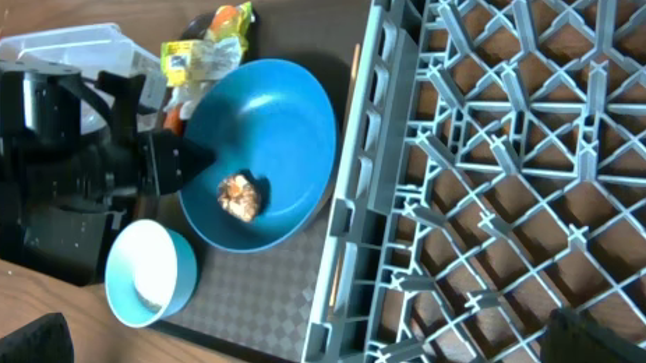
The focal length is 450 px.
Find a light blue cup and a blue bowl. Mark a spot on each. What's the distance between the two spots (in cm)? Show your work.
Light blue cup: at (151, 250), depth ≈ 55.3 cm
Blue bowl: at (263, 122), depth ≈ 51.9 cm
Gap in the image plane ≈ 20.7 cm
Depth gap = 55.3 − 51.9 = 3.4 cm
Total distance = √(gap in the image plane² + depth gap²) = √(20.7² + 3.4²) = 21.0 cm
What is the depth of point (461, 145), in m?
0.393
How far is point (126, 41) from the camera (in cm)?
56.8
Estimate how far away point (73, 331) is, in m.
0.632
